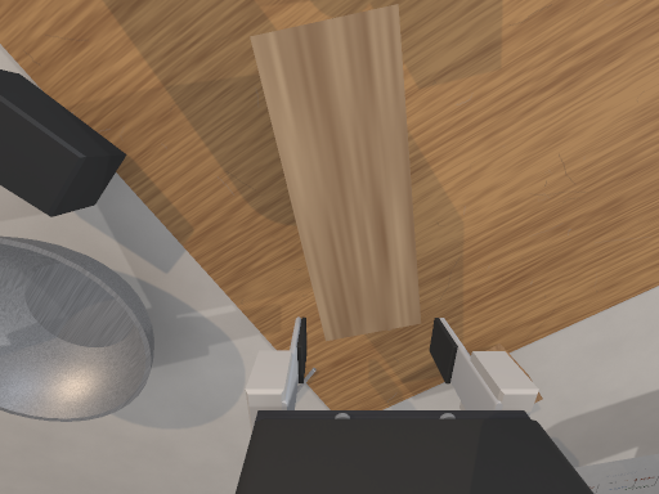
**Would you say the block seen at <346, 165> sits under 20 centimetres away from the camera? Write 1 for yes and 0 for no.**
1

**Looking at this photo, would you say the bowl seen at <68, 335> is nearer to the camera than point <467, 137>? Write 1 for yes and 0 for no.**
0

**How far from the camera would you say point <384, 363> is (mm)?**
~210 millimetres

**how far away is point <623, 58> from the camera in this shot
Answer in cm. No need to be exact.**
~14 centimetres

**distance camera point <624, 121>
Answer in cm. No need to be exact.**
~15 centimetres

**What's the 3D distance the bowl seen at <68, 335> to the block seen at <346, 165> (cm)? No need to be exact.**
~23 centimetres

